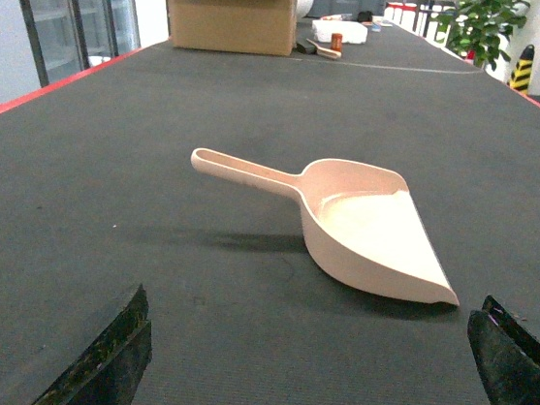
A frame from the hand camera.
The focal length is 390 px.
Prompt: For the log: distance between point <44, 384> and point <2, 315>, in metres?
Response: 0.350 m

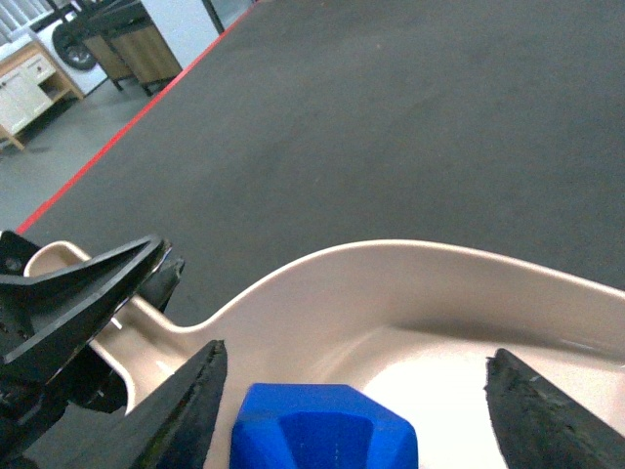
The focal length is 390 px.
Prompt: For the log: distance between point <178, 149> and point <528, 156>, in metres?
Response: 0.644 m

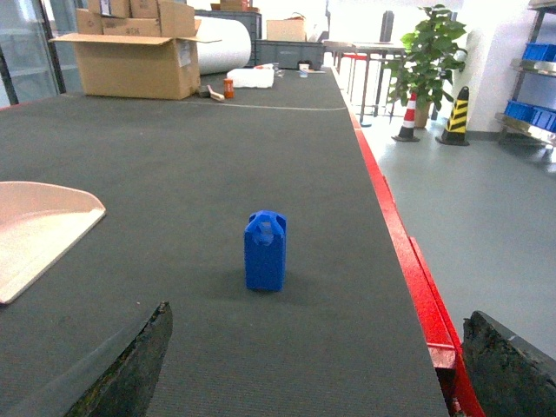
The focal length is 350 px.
Prompt: For the log: distance between point <513, 358> and point <325, 373>, in metres?
Response: 0.279 m

